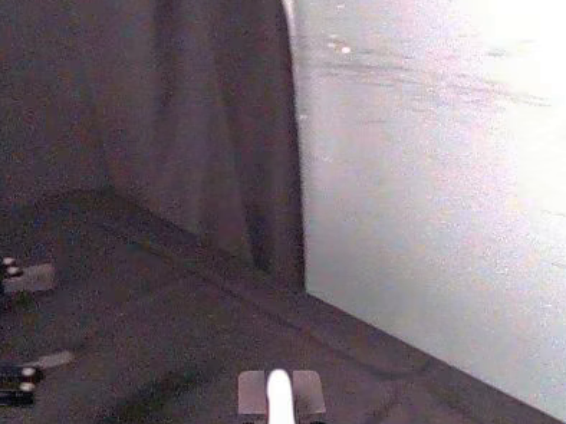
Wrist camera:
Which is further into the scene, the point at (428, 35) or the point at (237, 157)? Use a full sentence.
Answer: Comparing the point at (428, 35) with the point at (237, 157), the object at greater depth is the point at (237, 157).
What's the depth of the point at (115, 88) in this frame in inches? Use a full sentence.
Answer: Looking through the camera, the point at (115, 88) is about 31.9 inches away.
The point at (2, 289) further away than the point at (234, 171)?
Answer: Nope
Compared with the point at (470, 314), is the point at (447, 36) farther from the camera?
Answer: Nope
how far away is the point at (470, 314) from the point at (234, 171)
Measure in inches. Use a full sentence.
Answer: The vector from the point at (234, 171) to the point at (470, 314) has a length of 16.2 inches.
